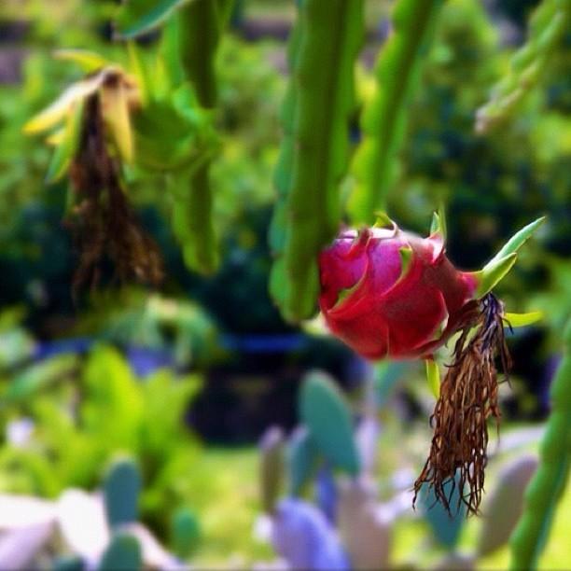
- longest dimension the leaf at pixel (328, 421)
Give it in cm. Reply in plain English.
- The maximum extent of the leaf at pixel (328, 421) is roughly 17.3 cm.
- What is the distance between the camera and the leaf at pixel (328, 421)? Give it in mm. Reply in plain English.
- Along the camera's viewing axis, the leaf at pixel (328, 421) is 2218 mm out.
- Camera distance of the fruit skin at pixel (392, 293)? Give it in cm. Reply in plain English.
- In camera coordinates, the fruit skin at pixel (392, 293) has a depth of 102.5 cm.
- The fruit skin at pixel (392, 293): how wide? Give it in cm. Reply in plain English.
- The breadth of the fruit skin at pixel (392, 293) is about 9.5 cm.
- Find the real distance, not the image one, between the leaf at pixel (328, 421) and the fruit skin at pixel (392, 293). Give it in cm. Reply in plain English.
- The actual distance between the leaf at pixel (328, 421) and the fruit skin at pixel (392, 293) is close to 121.1 cm.
